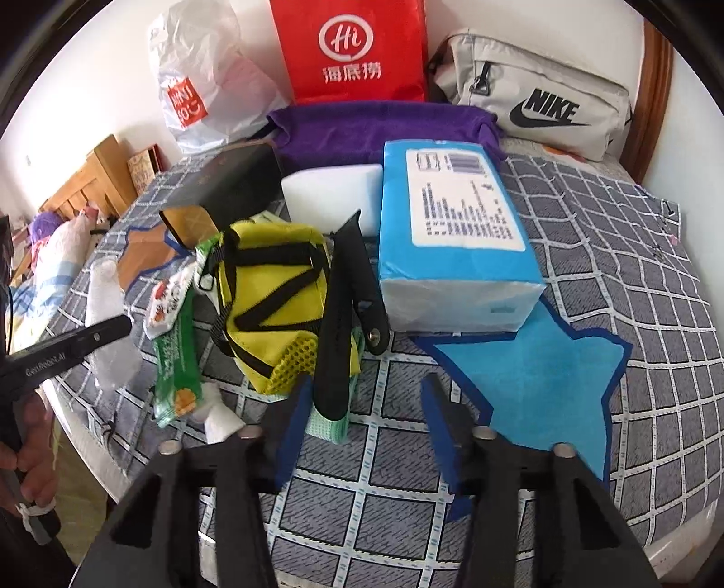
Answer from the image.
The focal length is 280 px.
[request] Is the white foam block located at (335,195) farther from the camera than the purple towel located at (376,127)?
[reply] No
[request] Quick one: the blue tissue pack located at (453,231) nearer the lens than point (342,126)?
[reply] Yes
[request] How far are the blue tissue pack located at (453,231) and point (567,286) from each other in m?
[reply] 0.119
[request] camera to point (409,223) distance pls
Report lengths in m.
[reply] 0.148
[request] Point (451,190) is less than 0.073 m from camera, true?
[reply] No
